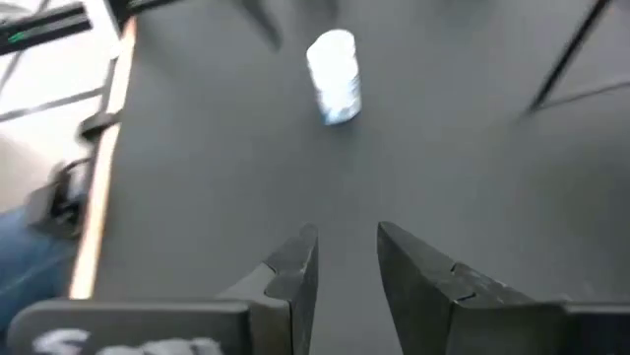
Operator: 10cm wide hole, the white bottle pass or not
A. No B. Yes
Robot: B
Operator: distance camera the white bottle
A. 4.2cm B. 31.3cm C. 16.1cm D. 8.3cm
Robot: B
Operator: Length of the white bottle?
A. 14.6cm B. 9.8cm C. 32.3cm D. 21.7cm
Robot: B
